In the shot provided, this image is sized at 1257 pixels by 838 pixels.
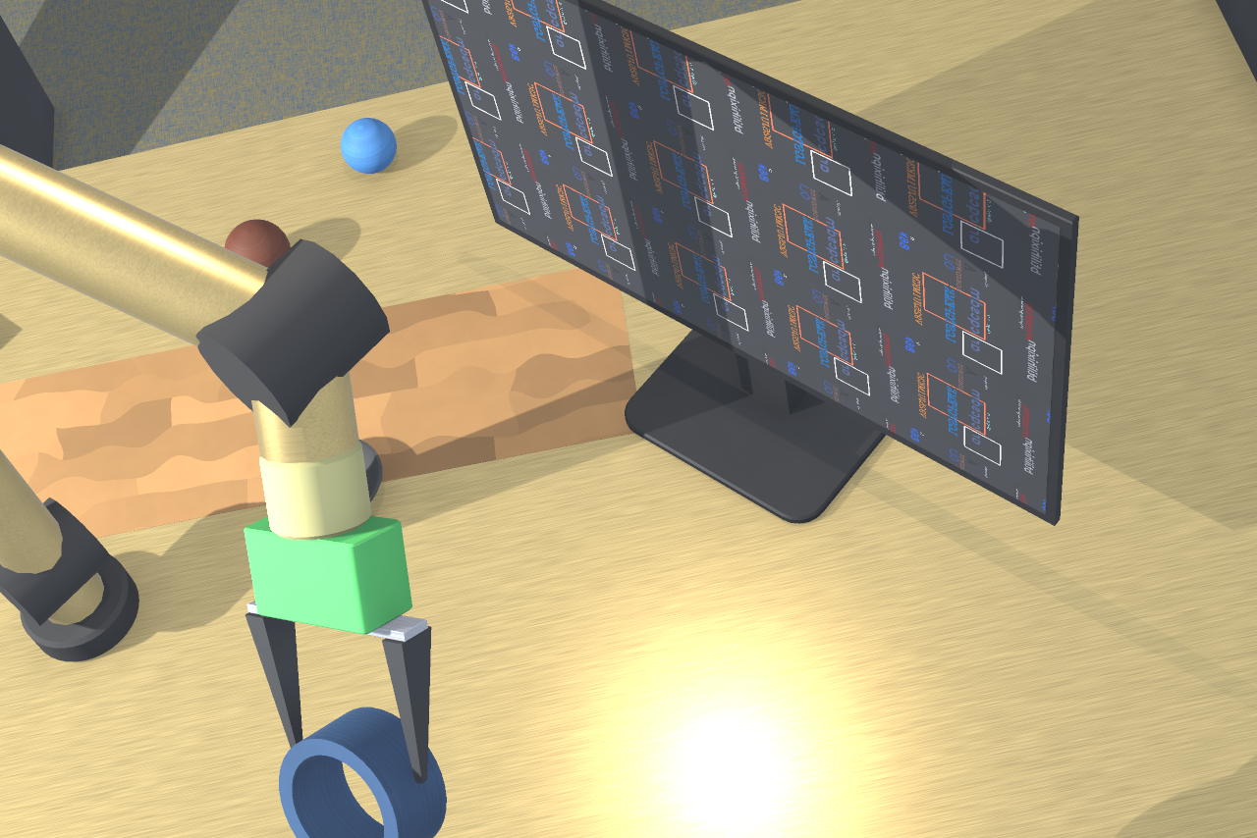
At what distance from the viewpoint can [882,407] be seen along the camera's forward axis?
61.14 inches

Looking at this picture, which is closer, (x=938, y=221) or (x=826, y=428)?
(x=938, y=221)

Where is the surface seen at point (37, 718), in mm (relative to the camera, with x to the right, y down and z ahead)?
(-525, 267, 1657)

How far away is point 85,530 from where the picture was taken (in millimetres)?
1613

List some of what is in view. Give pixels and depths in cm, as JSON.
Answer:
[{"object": "monitor", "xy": [775, 255], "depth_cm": 148.3}]

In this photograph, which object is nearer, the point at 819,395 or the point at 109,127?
the point at 819,395

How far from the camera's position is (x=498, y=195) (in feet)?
5.71

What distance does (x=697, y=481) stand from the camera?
1689 millimetres

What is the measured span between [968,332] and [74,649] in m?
0.84

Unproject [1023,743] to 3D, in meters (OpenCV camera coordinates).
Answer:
(0.318, 0.261, 1.499)

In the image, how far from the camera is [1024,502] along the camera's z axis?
151.3 cm

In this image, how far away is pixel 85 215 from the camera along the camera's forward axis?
1.07 metres

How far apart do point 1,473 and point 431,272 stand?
52.3 centimetres

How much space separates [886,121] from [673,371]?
37.1 cm

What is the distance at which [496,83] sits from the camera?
5.177 feet

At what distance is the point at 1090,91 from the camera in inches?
73.93

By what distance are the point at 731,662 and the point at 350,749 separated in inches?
19.90
